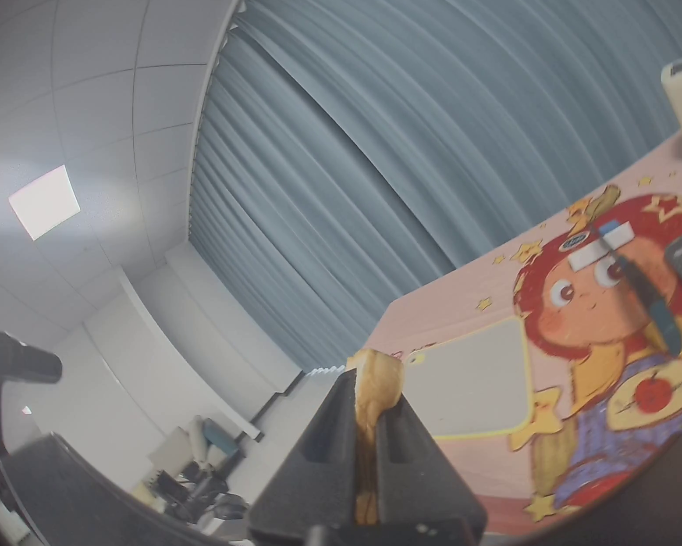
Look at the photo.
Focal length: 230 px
> How far does the spot at <474, 321> lie from the point of view of this shot?
Roughly 0.385 metres.
> Does the spot at <491, 410> appear deeper in the image than the spot at <344, 113>? Reply YES or NO.
NO.
> Along the viewing direction, how far away is the spot at <451, 288>?
Roughly 0.565 metres.
> Compared with the spot at <265, 173>, is the spot at <342, 196> farther from the camera? Reply YES or NO.
NO.
> Guess how far the spot at <207, 365> is from the lens.
Roughly 3.058 metres.
